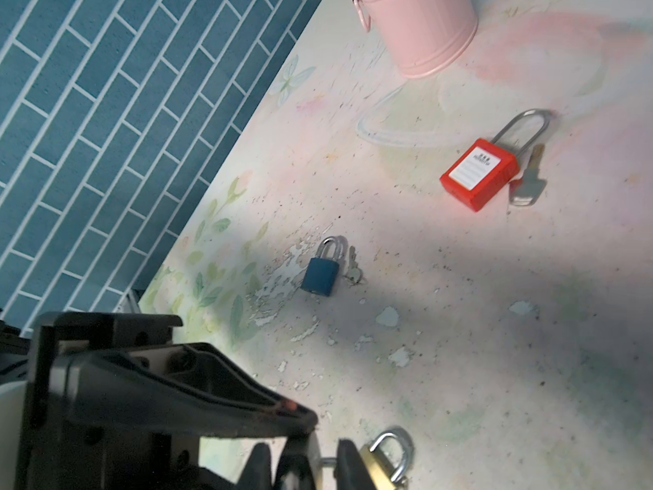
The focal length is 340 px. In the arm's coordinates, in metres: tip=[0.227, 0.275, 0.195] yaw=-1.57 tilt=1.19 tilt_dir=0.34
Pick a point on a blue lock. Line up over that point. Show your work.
Blue lock: at (324, 271)
Going straight down, the gripper lands at: (296, 459)
Gap right in the picture ≈ -0.097 m, after correcting for the viewing angle (in raw pixels, the point is right of the landing spot)
Gap up in the picture ≈ 0.183 m
Picture right, in the arm's axes = (cos(yaw), sin(yaw)) = (cos(-1.57), sin(-1.57)) = (0.001, -1.000)
Picture up, in the arm's axes = (-sin(yaw), cos(yaw)) = (1.000, 0.001)
Move = gap right × picture right + gap up × picture up = -0.097 × (0.001, -1.000) + 0.183 × (1.000, 0.001) = (0.183, 0.097) m
Goal = tip + move = (0.227, 0.275) + (0.183, 0.097) = (0.410, 0.372) m
Length of the move = √(0.183² + 0.097²) = 0.207 m
Already lined up (within 0.02 m)? 0.207 ≥ 0.02, so no
